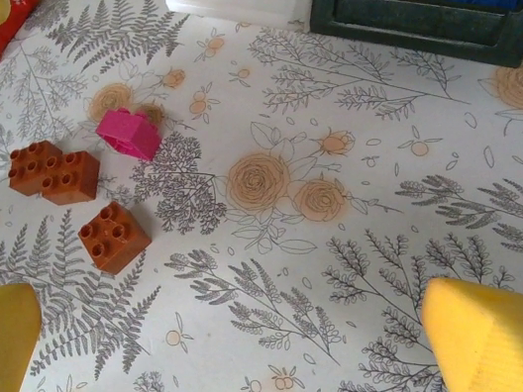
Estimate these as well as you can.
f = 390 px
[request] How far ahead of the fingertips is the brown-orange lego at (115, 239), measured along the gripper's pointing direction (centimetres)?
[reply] 11.9 centimetres
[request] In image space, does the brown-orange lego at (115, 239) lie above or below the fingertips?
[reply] above
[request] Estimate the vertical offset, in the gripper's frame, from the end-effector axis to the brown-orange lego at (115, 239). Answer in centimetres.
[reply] down by 7.2 centimetres
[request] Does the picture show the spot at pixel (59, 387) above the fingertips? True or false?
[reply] false
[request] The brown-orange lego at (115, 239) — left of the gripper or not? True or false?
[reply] true
